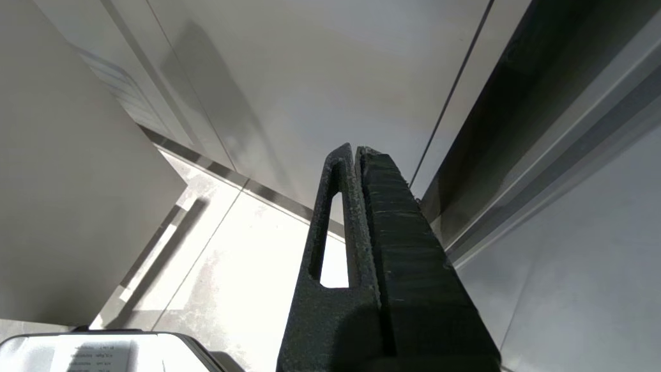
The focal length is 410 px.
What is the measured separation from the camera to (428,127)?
39.3 cm

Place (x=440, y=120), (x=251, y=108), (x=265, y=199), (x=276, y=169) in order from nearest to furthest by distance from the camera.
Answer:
(x=440, y=120)
(x=251, y=108)
(x=276, y=169)
(x=265, y=199)

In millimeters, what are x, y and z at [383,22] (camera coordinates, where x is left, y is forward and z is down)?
(-38, 302, -122)

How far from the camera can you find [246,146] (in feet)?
2.13

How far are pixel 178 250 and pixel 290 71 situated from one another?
1.877 ft

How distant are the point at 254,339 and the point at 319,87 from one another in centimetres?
55.8

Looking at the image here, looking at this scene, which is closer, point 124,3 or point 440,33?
point 440,33

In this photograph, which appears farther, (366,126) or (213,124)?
(213,124)

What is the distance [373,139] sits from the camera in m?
0.45

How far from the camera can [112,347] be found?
22.37 inches

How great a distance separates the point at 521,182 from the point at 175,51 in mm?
409

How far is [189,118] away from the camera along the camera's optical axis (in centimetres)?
66.3

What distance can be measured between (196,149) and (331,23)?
0.54 meters

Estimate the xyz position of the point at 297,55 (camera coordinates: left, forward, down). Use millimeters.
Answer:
(32, 383, -122)

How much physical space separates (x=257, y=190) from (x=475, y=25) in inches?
26.92

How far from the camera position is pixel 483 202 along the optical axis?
1.517 feet

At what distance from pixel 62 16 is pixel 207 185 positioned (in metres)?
0.43

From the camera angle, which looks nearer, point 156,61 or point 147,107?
point 156,61

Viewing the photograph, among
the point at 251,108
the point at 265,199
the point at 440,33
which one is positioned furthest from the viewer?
the point at 265,199

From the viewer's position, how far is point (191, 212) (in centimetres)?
87.7

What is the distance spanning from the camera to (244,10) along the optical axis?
359 mm

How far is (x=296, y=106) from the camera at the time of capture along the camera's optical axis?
467mm

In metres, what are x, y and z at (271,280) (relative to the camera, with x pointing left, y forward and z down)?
(0.122, 0.828, 0.188)
